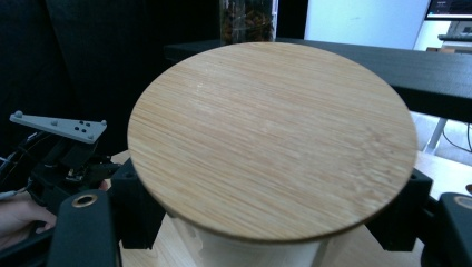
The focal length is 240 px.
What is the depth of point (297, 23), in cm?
158.9
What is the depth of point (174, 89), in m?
0.092
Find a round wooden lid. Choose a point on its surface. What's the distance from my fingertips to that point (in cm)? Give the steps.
Where the fingertips would meet: pixel (254, 147), depth ≈ 11.2 cm
Round wooden lid: pixel (273, 136), depth ≈ 7.3 cm
Ahead = object depth − fingertip depth = 7.3 − 11.2 = -3.9 cm
Right of the fingertips ≈ 0.3 cm
Down from the fingertips ≈ -0.6 cm
Straight-line distance = √(ahead² + right² + down²) = √((-3.9)² + 0.3² + (-0.6)²) = 4.0 cm
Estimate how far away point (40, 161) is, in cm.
25.8
